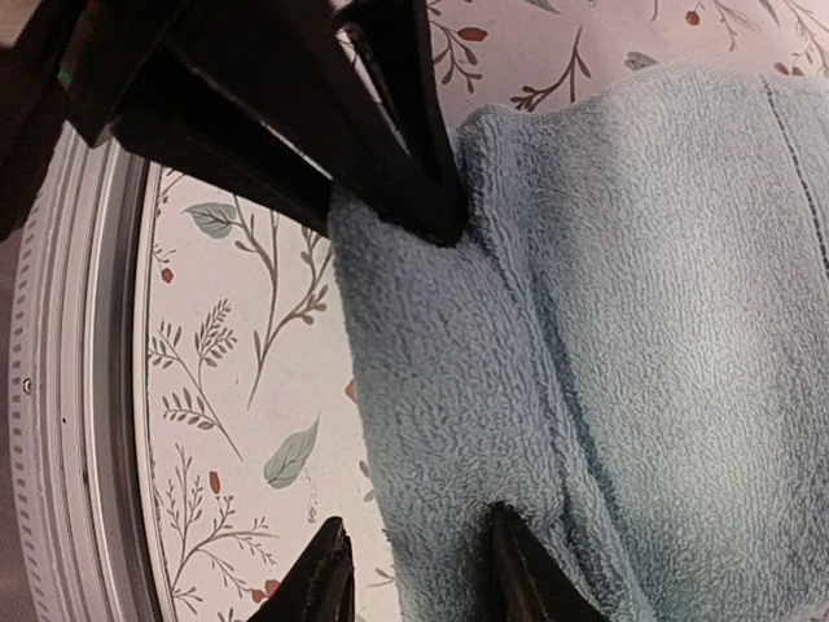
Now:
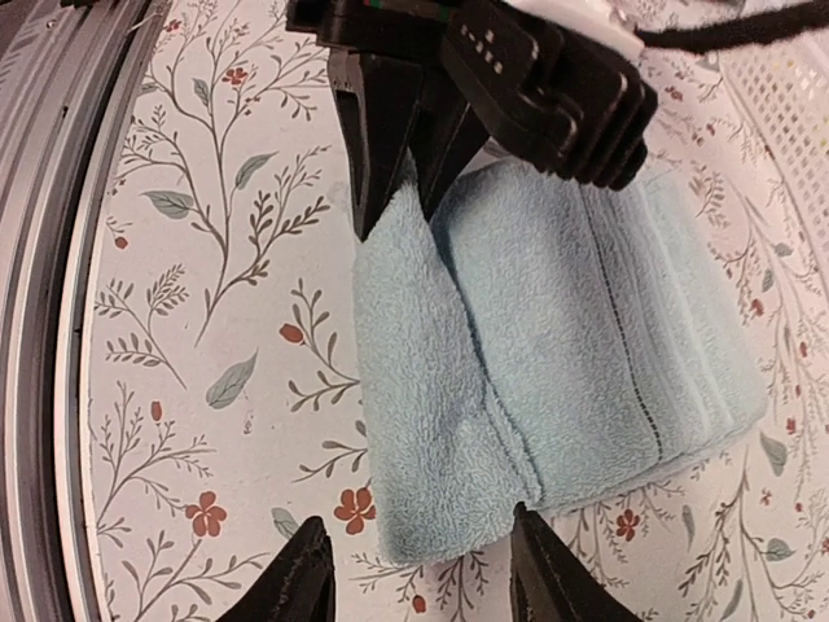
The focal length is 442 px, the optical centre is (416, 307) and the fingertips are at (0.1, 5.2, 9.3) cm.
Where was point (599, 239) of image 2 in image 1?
[813, 196]
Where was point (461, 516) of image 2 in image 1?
out of view
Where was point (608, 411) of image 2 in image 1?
[811, 508]
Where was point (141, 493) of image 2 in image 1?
[209, 567]
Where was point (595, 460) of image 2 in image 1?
[773, 593]
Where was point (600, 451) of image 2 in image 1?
[785, 577]
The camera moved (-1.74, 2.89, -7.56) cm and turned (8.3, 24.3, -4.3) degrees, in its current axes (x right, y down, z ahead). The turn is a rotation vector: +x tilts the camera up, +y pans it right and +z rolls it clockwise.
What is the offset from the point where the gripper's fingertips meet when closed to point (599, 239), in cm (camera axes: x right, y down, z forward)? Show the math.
In image 1: (813, 196)
Lens distortion: too large to triangulate
Depth by eye ≈ 20.7 cm
Right of the camera ≈ 9.2 cm
Down from the camera ≈ -3.5 cm
From the fingertips = (right, down, depth) - fingertips = (9.2, -3.5, 20.7) - (0.1, 5.2, 9.3) = (9.1, -8.7, 11.4) cm
Would the fingertips close on that exact spot? no
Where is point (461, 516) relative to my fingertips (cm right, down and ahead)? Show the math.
In image 1: out of view, so can't triangulate
Depth by eye ≈ 13.3 cm
Right of the camera ≈ 1.5 cm
Down from the camera ≈ 6.8 cm
From the fingertips = (right, down, depth) - fingertips = (1.5, 6.8, 13.3) - (0.1, 5.2, 9.3) = (1.4, 1.6, 4.0) cm
Would the fingertips close on that exact spot? no
